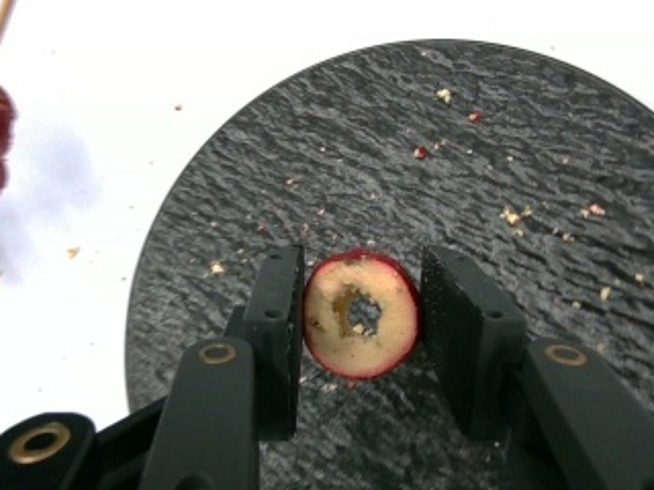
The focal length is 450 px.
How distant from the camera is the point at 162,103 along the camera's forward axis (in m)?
0.230

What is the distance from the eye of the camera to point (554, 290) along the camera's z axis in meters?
0.145

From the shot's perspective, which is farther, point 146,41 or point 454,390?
point 146,41

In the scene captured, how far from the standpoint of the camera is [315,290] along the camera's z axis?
0.335 feet

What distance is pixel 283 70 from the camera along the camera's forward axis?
0.696 ft

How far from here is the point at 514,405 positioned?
70 millimetres

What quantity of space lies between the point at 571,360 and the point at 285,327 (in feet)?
0.142

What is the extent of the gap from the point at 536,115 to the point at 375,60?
0.207 feet

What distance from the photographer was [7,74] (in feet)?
0.898

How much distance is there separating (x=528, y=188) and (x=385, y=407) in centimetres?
9.0

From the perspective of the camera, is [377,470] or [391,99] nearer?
[377,470]

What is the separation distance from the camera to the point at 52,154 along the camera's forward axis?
0.245m

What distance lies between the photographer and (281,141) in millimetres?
182

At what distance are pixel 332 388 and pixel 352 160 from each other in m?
0.088

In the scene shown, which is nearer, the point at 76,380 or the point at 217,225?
the point at 217,225

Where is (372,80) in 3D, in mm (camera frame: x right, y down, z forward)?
(18, -64, 173)

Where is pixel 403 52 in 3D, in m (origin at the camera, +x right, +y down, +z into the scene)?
(0.029, -0.074, 0.169)
